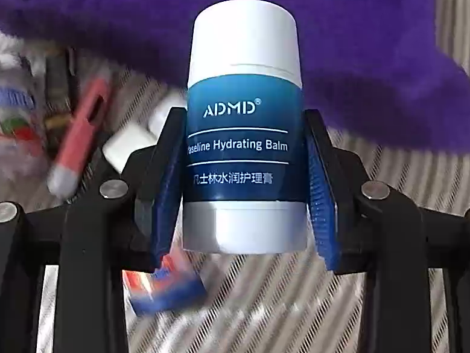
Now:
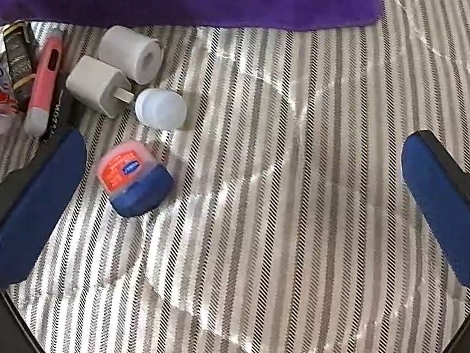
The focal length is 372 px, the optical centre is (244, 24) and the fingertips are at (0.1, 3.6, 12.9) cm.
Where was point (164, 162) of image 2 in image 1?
[199, 268]
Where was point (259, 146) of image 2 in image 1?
[312, 276]
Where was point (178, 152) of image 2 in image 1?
[219, 261]
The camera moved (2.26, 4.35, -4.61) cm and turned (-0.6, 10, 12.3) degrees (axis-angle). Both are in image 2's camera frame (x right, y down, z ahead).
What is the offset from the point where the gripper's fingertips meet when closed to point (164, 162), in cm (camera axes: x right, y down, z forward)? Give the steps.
In image 1: (199, 268)
Lens distortion: too large to triangulate
Depth by eye ≈ 19.7 cm
Right of the camera ≈ -4.5 cm
Down from the camera ≈ 7.8 cm
Offset = (right, down, depth) - fingertips = (-4.5, 7.8, 19.7) - (0.1, 3.6, 12.9) = (-4.6, 4.2, 6.8) cm
Is that point where the fingertips would close? no
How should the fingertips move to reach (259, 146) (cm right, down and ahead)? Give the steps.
In image 1: (312, 276)
Lens distortion: too large to triangulate
Depth by eye ≈ 19.9 cm
Right of the camera ≈ 0.9 cm
Down from the camera ≈ 6.8 cm
Offset = (right, down, depth) - fingertips = (0.9, 6.8, 19.9) - (0.1, 3.6, 12.9) = (0.8, 3.2, 7.0) cm
Is that point where the fingertips would close? no
